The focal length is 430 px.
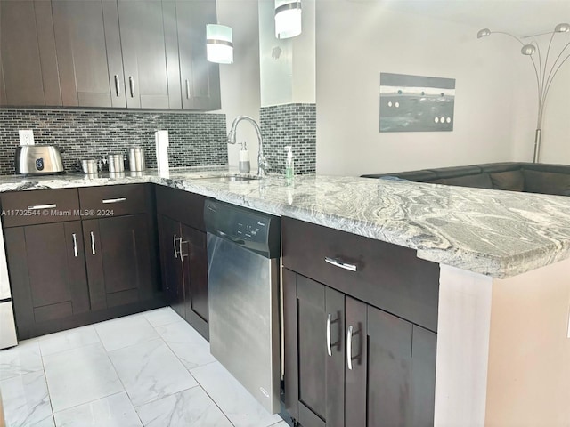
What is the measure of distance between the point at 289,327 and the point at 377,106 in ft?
9.98

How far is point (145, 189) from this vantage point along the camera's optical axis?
8.75 ft

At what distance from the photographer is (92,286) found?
8.46 feet

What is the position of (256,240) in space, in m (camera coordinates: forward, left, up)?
(1.57, 0.11, -0.10)

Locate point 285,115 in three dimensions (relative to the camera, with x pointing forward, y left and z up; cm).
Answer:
(267, 0, 61)

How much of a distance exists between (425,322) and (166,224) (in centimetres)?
192

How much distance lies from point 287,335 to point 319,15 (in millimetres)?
2970

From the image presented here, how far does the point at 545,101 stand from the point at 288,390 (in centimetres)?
512

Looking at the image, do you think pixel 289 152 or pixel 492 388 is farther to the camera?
pixel 289 152

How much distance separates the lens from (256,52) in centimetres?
350

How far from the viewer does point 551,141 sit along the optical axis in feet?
16.9

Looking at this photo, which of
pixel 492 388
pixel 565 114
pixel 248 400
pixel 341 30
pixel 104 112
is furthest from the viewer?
pixel 565 114

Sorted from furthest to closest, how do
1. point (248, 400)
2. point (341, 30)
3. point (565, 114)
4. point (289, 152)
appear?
point (565, 114), point (341, 30), point (289, 152), point (248, 400)

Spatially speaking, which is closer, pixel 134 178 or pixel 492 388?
pixel 492 388

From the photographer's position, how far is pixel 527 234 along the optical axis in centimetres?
97

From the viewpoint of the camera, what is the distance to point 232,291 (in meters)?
1.82

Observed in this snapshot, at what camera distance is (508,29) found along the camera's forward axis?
189 inches

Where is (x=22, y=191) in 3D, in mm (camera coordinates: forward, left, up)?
(2305, 1413, 118)

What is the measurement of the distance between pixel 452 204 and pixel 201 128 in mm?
2456

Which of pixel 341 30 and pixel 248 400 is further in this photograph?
pixel 341 30

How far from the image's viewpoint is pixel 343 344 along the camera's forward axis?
1277mm

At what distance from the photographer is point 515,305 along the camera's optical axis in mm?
878

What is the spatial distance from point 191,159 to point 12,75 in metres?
1.31
